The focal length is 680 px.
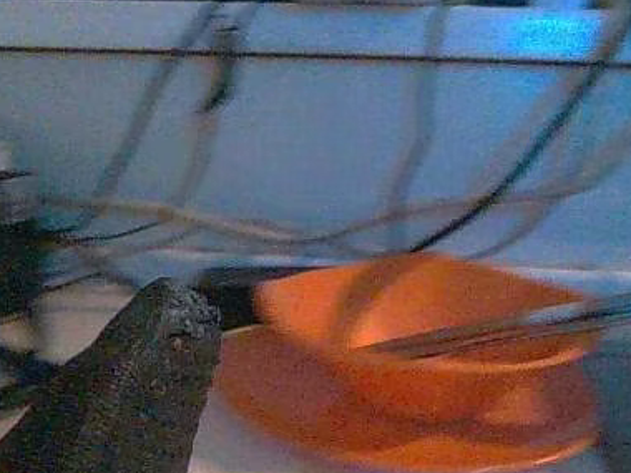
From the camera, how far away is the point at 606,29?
18.57 inches

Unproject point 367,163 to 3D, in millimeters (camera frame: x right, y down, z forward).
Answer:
(41, -56, 529)

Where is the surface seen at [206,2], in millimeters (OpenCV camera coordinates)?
(-79, -171, 512)

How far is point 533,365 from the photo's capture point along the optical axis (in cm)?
30.9

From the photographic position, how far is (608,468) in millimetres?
332

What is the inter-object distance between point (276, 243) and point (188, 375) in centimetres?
46.7

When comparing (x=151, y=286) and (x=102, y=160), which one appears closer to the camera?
(x=151, y=286)

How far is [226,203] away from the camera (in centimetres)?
55.8

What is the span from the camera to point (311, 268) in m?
0.547

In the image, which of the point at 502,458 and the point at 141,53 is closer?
the point at 502,458

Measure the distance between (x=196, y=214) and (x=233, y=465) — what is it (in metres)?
0.268

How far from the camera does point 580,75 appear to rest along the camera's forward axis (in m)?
0.486

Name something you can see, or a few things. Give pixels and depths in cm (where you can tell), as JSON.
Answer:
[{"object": "thin metal utensil", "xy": [553, 319], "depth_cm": 36.7}, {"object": "matching orange plate", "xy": [387, 430], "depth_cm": 34.9}, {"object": "pale wall", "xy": [336, 123]}, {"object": "orange bowl", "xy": [420, 390]}]

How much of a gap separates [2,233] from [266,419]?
27.0cm

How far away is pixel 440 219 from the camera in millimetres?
528

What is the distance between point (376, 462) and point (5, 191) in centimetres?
35.2

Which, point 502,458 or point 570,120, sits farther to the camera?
point 570,120

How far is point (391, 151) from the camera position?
1.718 feet
